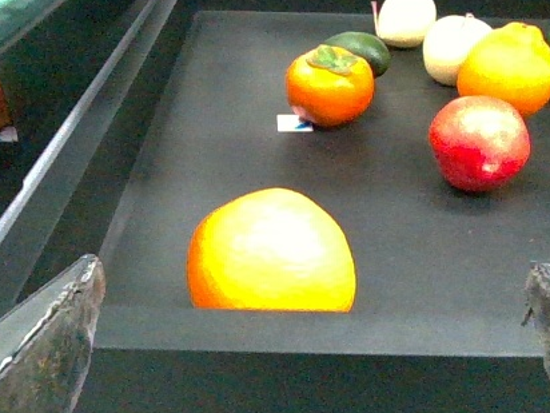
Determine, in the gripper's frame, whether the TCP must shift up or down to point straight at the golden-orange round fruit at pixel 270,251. The gripper should go down.
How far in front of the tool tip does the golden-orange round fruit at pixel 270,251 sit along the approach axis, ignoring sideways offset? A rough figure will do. 14 cm along the approach axis.
